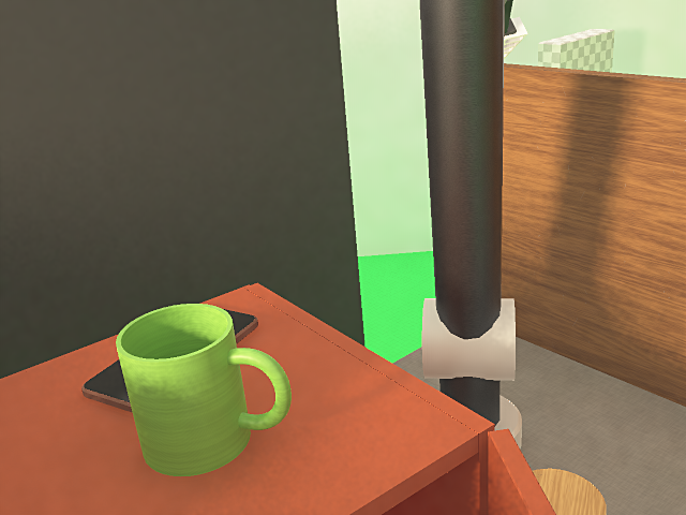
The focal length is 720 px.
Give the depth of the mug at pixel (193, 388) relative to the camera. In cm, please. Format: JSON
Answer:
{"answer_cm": 43}
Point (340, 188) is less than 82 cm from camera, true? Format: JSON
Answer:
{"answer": false}
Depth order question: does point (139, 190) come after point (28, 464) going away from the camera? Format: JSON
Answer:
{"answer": true}
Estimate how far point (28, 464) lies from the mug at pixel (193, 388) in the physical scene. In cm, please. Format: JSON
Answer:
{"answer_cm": 14}
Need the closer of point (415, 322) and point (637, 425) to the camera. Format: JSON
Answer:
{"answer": "point (637, 425)"}
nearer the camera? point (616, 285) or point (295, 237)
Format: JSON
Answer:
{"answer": "point (616, 285)"}
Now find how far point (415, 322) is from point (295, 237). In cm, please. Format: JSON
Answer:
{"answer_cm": 166}
